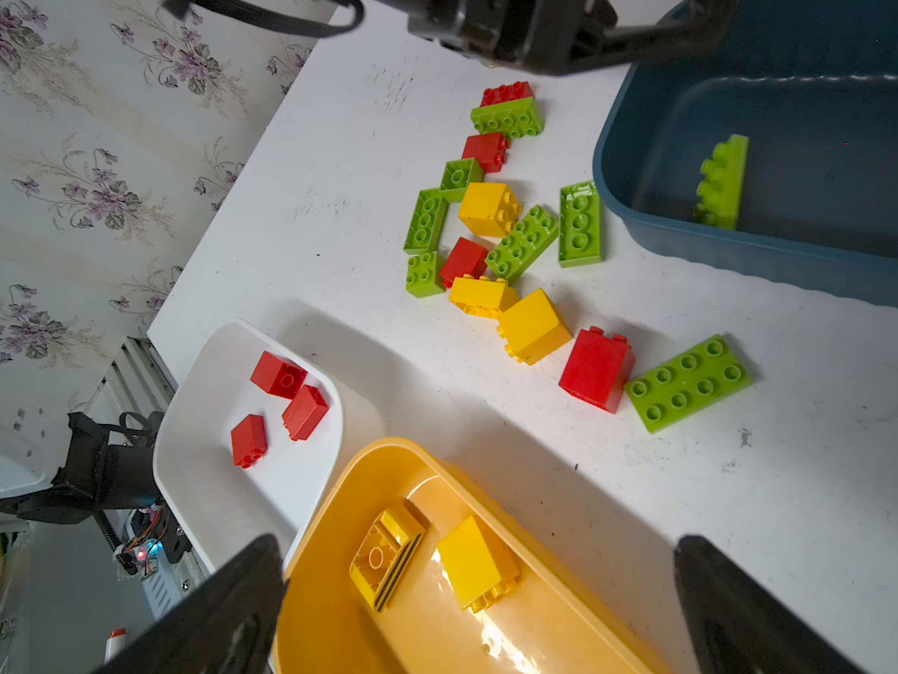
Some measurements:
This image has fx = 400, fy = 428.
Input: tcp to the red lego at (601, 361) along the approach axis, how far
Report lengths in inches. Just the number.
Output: 5.9
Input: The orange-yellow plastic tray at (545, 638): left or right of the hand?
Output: right
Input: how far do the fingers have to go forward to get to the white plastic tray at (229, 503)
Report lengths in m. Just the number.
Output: 0.217
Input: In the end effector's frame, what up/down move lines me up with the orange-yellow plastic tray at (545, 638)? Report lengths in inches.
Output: down by 7.1
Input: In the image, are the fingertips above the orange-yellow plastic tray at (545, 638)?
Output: yes
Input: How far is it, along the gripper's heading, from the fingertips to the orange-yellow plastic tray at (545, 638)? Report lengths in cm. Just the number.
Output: 7.5
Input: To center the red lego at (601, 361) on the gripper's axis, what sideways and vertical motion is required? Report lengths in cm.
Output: right by 8.0 and down by 4.4
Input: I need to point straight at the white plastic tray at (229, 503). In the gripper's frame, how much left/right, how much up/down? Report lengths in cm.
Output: left by 23.6 and down by 23.4
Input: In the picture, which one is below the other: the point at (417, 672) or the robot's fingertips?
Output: the point at (417, 672)
